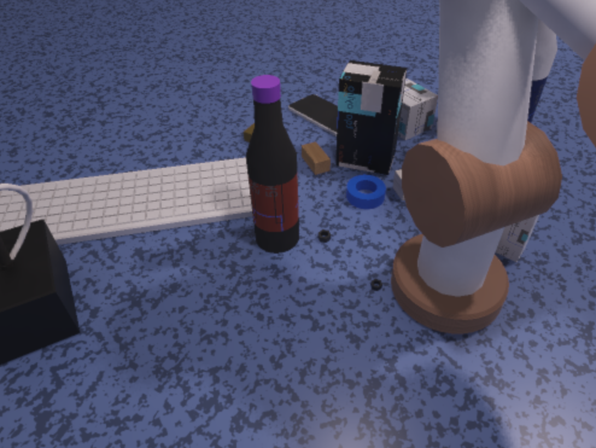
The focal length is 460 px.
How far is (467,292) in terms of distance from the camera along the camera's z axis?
0.511m

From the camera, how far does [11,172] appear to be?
757mm

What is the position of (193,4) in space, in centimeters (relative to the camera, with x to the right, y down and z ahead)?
(-29.8, -63.4, 131.7)

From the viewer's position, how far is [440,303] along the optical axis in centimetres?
50.7

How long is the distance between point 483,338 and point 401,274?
11.3 centimetres

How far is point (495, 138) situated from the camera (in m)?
0.385

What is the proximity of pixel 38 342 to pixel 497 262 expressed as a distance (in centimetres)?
52.5

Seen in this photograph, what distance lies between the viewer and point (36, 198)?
682 millimetres

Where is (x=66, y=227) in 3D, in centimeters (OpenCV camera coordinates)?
(-30.9, 0.4, 63.7)

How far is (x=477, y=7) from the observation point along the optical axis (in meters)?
0.339

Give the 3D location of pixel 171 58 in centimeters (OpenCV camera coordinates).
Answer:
(-28.6, -37.9, 105.5)

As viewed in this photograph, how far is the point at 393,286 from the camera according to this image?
55.1 centimetres

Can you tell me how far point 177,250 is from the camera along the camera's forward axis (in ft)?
2.046

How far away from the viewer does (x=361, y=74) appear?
65.0 cm
